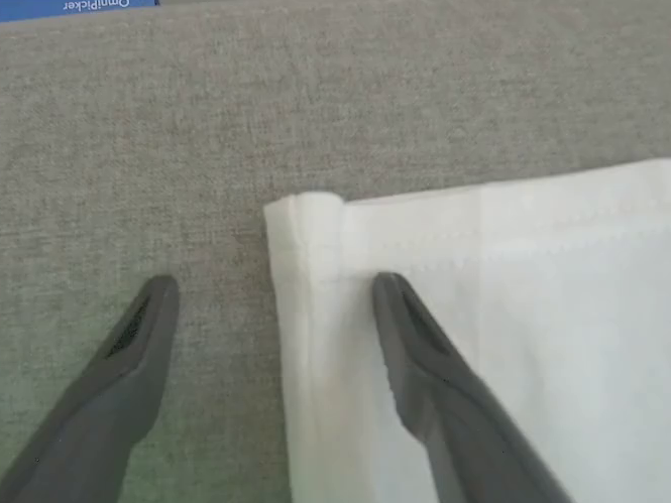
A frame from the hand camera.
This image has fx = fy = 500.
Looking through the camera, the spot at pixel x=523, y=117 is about 14 cm away.
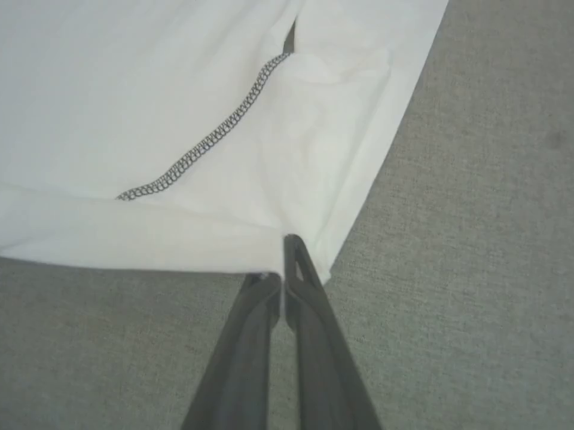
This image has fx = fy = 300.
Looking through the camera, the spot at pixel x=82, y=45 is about 19 cm away.
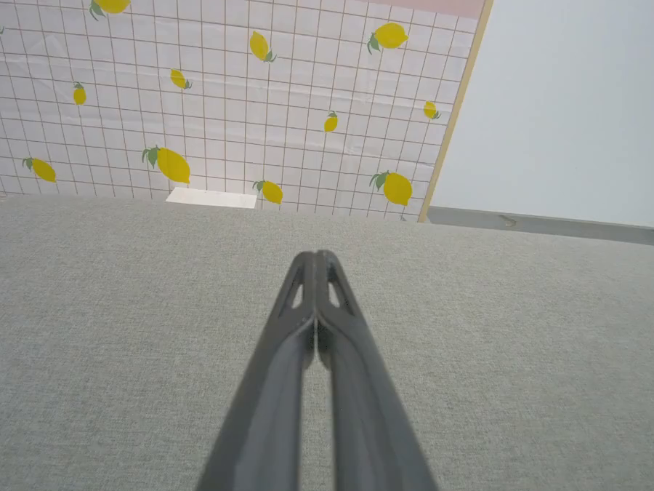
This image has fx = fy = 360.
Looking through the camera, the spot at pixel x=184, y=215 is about 40 cm away.
